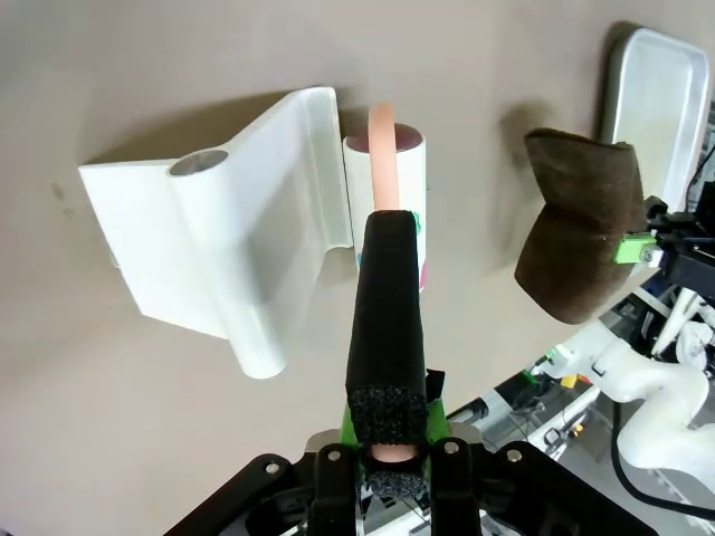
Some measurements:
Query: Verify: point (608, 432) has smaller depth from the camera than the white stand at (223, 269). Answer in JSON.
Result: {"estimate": false}
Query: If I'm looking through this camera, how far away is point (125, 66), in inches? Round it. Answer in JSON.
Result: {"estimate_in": 6}
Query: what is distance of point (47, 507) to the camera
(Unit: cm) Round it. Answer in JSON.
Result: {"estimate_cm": 28}
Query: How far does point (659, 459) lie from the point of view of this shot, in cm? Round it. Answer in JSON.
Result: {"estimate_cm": 55}
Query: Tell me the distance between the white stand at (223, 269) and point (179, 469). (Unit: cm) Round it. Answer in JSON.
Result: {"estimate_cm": 29}
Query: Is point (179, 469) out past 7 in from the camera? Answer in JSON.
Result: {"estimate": true}
